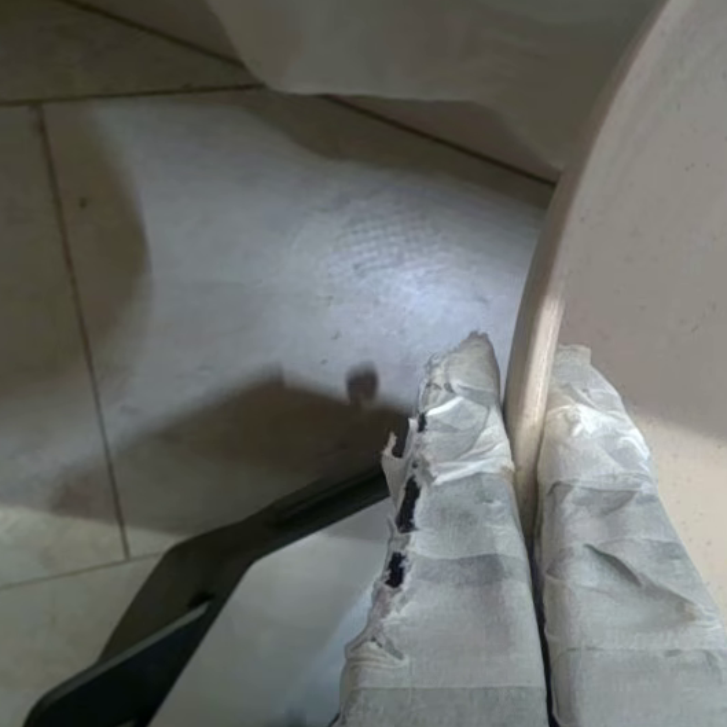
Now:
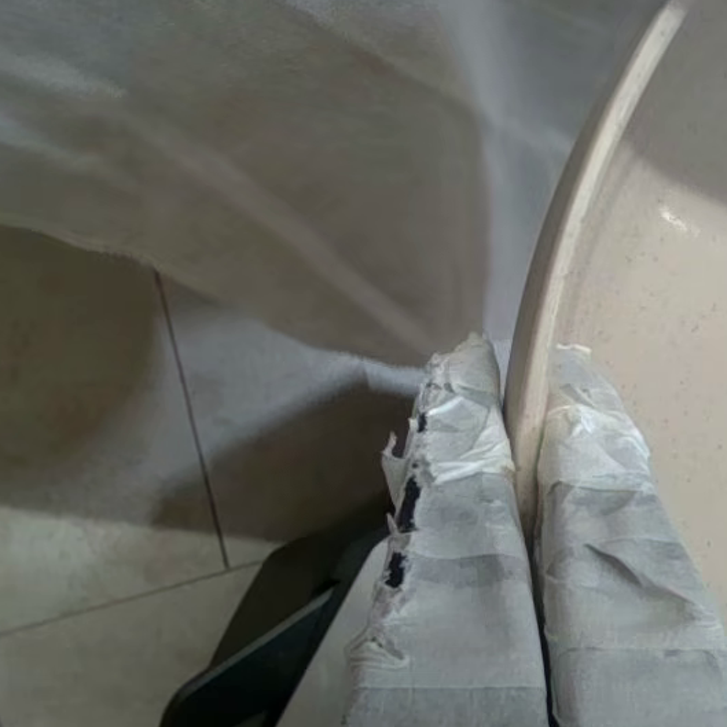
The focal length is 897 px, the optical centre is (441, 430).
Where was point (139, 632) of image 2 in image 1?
[32, 618]
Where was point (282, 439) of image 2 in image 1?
[191, 431]
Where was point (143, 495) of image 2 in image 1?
[43, 480]
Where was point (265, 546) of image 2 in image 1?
[167, 539]
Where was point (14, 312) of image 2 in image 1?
out of view
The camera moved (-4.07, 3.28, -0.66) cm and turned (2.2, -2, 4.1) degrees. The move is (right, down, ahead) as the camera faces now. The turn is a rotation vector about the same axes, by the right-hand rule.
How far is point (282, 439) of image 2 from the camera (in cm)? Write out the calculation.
Same point in image 1: (191, 431)
Lens distortion: small
Without the rotation = (191, 431) rotated by (-2.2, 2, -4.1) degrees = (226, 482)
Shift in x = 226 - 282 = -56 px
Pixels from centre = 226 - 441 = -215 px
Depth = (focal length * move right - pixels from centre * move ahead) / shift = (897 * (-4.07) - (-215) * (-0.66)) / (-56) = (-3650.79 - 141.9) / (-56) = -3792.69 / (-56) = 67.7 cm
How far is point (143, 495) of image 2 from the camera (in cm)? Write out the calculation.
Same point in image 1: (43, 480)
Lens distortion: small
Without the rotation = (43, 480) rotated by (-2.2, 2, -4.1) degrees = (84, 541)
Shift in x = 84 - 143 = -59 px
Pixels from centre = 84 - 441 = -357 px
Depth = (focal length * move right - pixels from centre * move ahead) / shift = (897 * (-4.07) - (-357) * (-0.66)) / (-59) = (-3650.79 - 235.62) / (-59) = -3886.41 / (-59) = 65.9 cm
